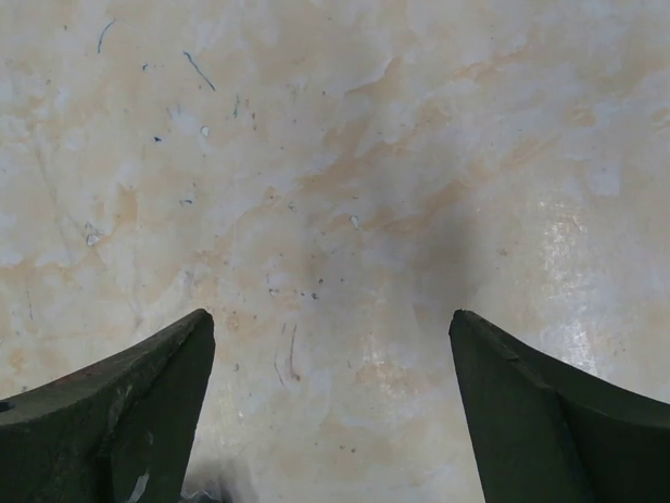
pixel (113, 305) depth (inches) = 9.7
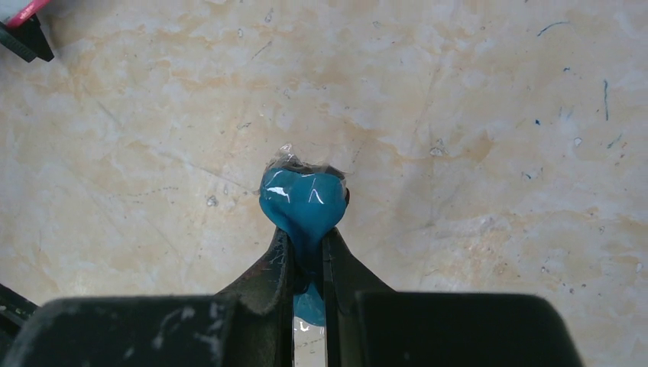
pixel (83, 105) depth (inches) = 11.0
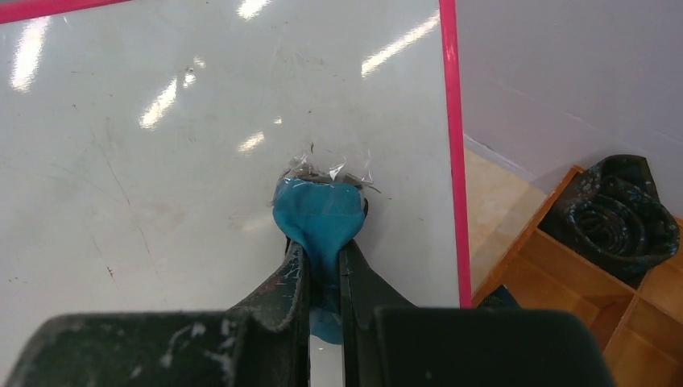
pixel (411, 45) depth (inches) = 4.8
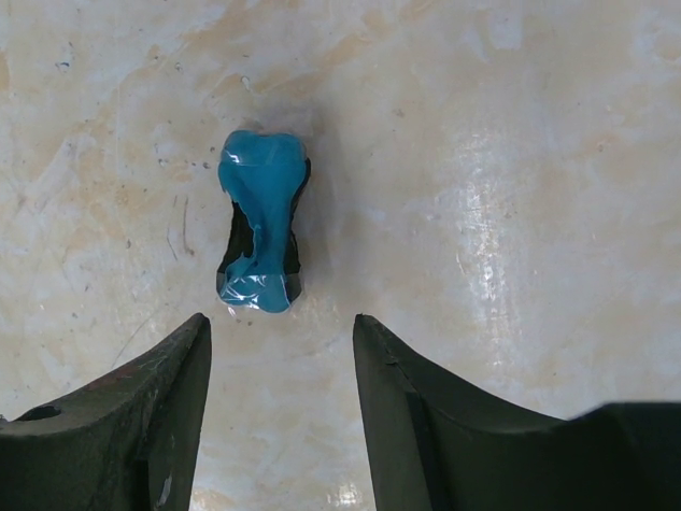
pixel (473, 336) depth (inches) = 8.5
